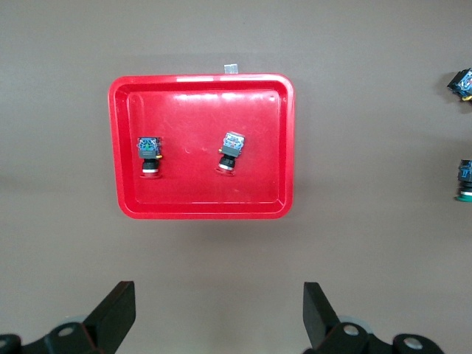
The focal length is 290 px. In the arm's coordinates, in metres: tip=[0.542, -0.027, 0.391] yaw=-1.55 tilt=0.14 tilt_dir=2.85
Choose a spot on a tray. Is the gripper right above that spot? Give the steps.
Tray: at (207, 212)
Spot straight below the gripper: (241, 167)
Offset right in the image ≈ -0.066 m
Offset up in the image ≈ -0.083 m
Image right, in the arm's axes = (cos(yaw), sin(yaw)) = (cos(-1.55), sin(-1.55)) = (0.021, -1.000)
Image up, in the arm's axes = (-sin(yaw), cos(yaw)) = (1.000, 0.021)
Move = offset right × image right + offset up × image up = -0.066 × (0.021, -1.000) + (-0.083) × (1.000, 0.021) = (-0.084, 0.064) m
New position = tip + move = (0.542, -0.027) + (-0.084, 0.064) = (0.458, 0.037) m
Length of the move = √((-0.084)² + 0.064²) = 0.106 m
Lined up (within 0.02 m)? 0.106 ≥ 0.02, so no
